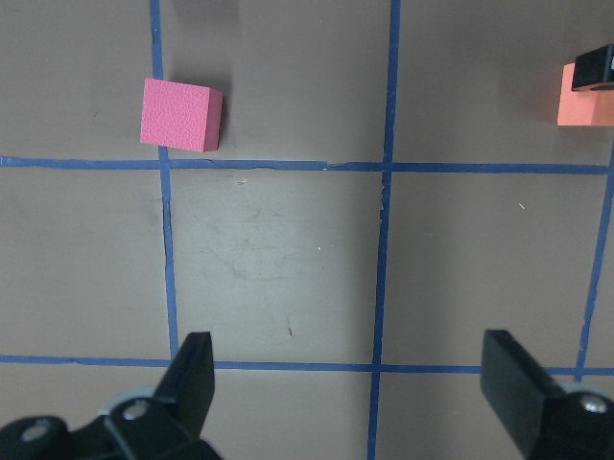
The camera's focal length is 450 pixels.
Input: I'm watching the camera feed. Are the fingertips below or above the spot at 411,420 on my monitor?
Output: In the picture, the fingertips are above the spot at 411,420.
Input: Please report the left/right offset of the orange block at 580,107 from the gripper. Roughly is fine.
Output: My estimate is 24 cm right.
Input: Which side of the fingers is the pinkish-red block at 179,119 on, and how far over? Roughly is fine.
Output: From here, 14 cm left.
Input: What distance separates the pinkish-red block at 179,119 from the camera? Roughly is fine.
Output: Depth: 42 cm.
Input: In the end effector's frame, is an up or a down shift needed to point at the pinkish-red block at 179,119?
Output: You'd move up.
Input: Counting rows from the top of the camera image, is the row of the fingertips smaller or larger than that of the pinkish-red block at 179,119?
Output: The row number is larger for the fingertips.
